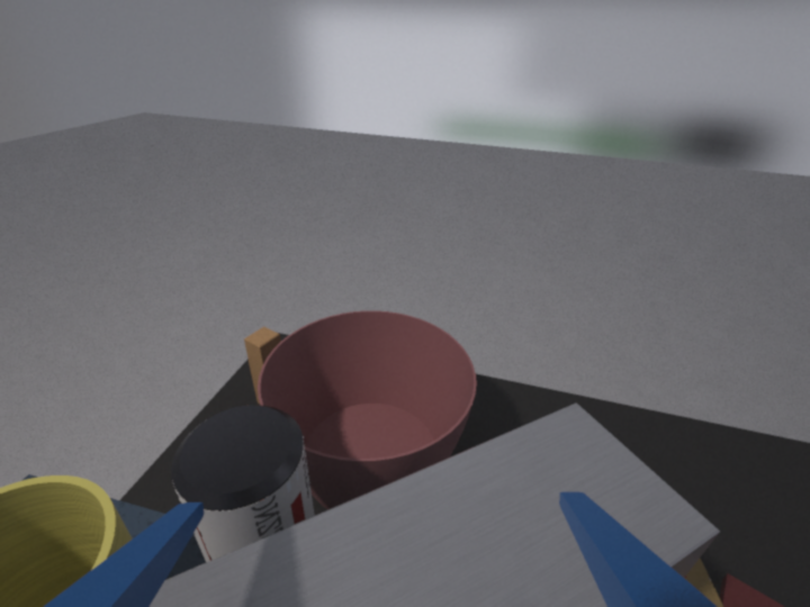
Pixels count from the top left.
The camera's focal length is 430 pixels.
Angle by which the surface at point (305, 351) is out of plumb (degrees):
9
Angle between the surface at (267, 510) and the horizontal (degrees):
90
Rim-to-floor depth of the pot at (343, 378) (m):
0.085
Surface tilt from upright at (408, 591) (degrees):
90
